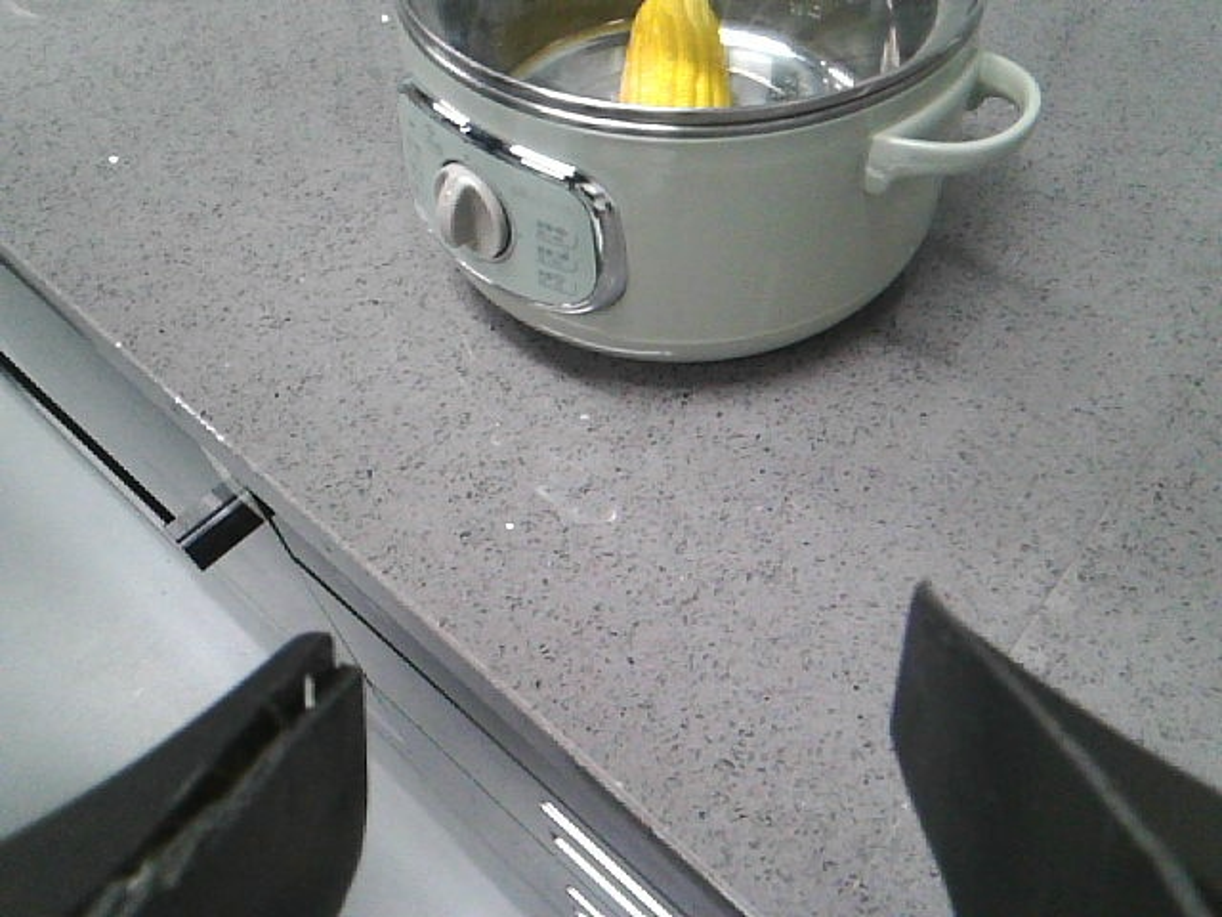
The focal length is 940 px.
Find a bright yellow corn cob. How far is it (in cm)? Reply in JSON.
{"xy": [676, 67], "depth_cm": 40.5}
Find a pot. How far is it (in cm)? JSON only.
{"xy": [646, 234], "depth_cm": 34.4}
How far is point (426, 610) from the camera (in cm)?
35.8
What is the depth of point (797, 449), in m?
0.40
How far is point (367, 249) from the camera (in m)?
0.48
